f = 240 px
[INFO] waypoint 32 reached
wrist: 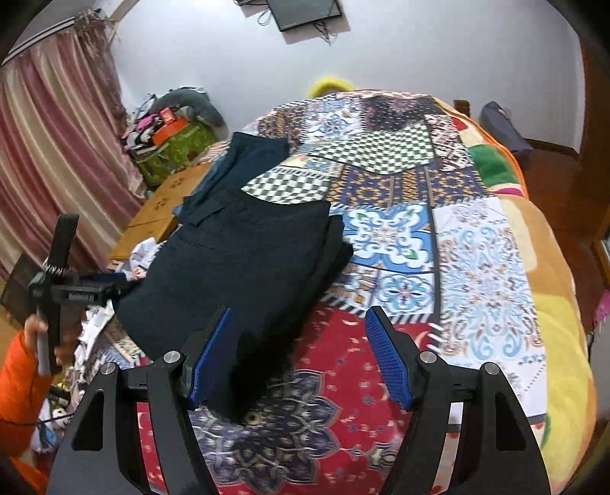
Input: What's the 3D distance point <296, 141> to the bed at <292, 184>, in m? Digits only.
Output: 0.342
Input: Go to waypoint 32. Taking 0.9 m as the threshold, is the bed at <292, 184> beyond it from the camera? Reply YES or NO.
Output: NO.
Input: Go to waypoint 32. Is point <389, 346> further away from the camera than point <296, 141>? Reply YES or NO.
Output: NO.
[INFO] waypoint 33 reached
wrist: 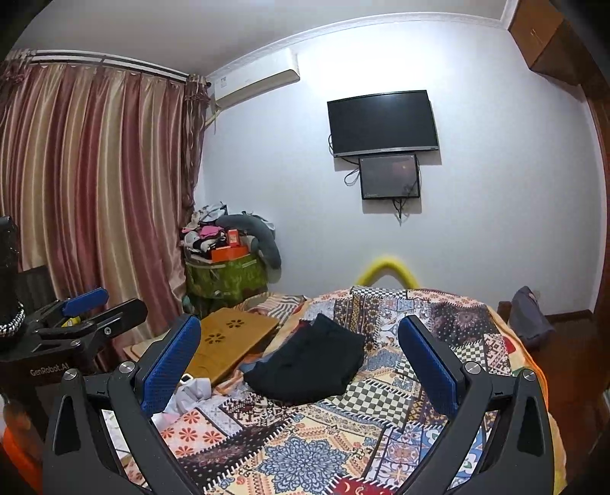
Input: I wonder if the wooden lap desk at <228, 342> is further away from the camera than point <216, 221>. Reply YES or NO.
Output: NO.
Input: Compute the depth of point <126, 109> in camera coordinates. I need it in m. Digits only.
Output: 1.214
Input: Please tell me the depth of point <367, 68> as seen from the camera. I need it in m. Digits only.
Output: 1.289
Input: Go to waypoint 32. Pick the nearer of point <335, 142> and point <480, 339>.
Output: point <480, 339>
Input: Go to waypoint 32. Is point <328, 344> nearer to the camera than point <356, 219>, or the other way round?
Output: point <328, 344>
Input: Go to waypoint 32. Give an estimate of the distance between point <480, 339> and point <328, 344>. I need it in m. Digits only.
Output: 0.131
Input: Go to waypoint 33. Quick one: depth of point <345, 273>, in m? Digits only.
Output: 1.739
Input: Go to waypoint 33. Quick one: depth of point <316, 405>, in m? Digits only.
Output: 0.393
